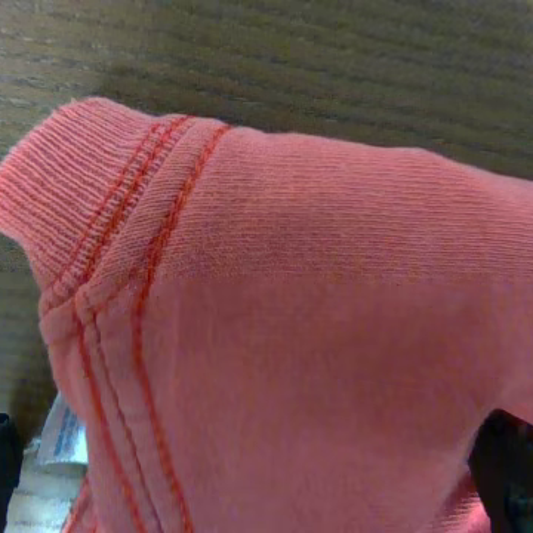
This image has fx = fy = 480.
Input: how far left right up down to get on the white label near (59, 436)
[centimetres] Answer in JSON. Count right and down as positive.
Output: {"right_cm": -3.6, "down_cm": 0.0}
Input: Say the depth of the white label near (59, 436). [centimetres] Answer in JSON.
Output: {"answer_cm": 9.5}
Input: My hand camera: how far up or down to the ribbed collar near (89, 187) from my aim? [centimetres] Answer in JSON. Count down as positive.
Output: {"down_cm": -4.8}
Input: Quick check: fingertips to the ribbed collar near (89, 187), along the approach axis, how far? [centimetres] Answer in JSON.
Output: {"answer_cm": 1.0}
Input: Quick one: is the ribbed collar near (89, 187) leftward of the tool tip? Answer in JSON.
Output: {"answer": true}
